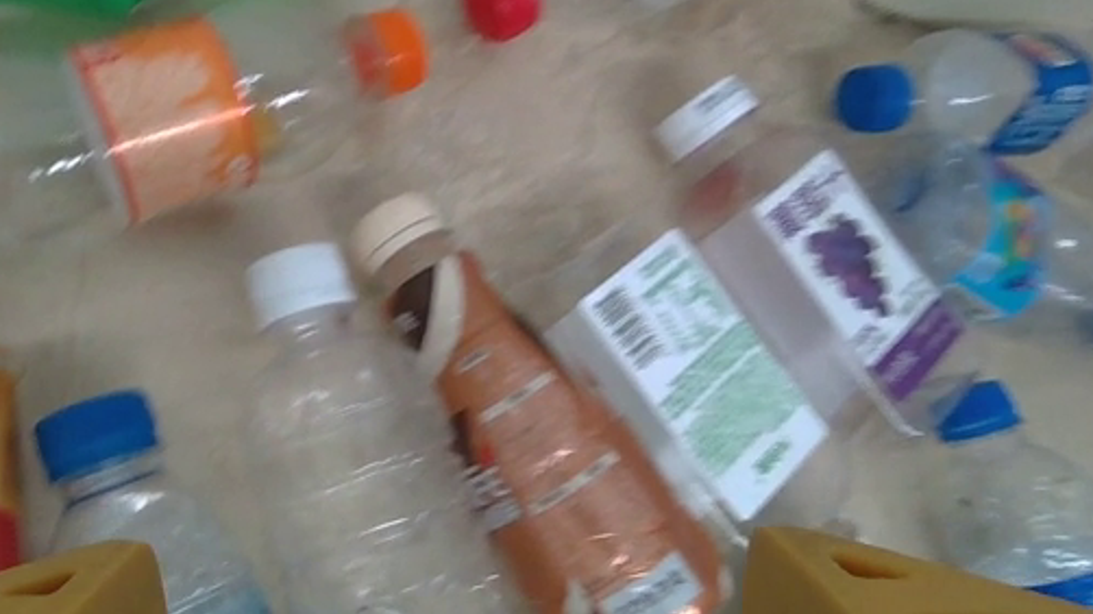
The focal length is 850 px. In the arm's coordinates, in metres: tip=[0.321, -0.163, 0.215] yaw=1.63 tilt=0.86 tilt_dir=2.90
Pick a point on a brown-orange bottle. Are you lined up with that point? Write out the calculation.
Brown-orange bottle: at (545, 462)
Spot straight below the gripper: (260, 573)
Offset right in the image ≈ 0.082 m
Offset up in the image ≈ 0.032 m
Image right, in the arm's axes = (cos(yaw), sin(yaw)) = (cos(1.63), sin(1.63)) = (-0.059, 0.998)
Image up, in the arm's axes = (-sin(yaw), cos(yaw)) = (-0.998, -0.059)
Move = offset right × image right + offset up × image up = 0.082 × (-0.059, 0.998) + 0.032 × (-0.998, -0.059) = (-0.037, 0.080) m
Target = tip + move = (0.321, -0.163) + (-0.037, 0.080) = (0.284, -0.083) m
Distance to move = √((-0.037)² + 0.080²) = 0.088 m
Lined up (within 0.02 m)? 0.088 ≥ 0.02, so no
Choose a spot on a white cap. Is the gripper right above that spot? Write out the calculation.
White cap: at (303, 284)
Spot straight below the gripper: (260, 573)
Offset right in the image ≈ 0.007 m
Offset up in the image ≈ 0.082 m
Image right, in the arm's axes = (cos(yaw), sin(yaw)) = (cos(1.63), sin(1.63)) = (-0.059, 0.998)
Image up, in the arm's axes = (-sin(yaw), cos(yaw)) = (-0.998, -0.059)
Move = offset right × image right + offset up × image up = 0.007 × (-0.059, 0.998) + 0.082 × (-0.998, -0.059) = (-0.082, 0.002) m
Target = tip + move = (0.321, -0.163) + (-0.082, 0.002) = (0.239, -0.161) m
Distance to move = √((-0.082)² + 0.002²) = 0.082 m
Lined up (within 0.02 m)? 0.082 ≥ 0.02, so no
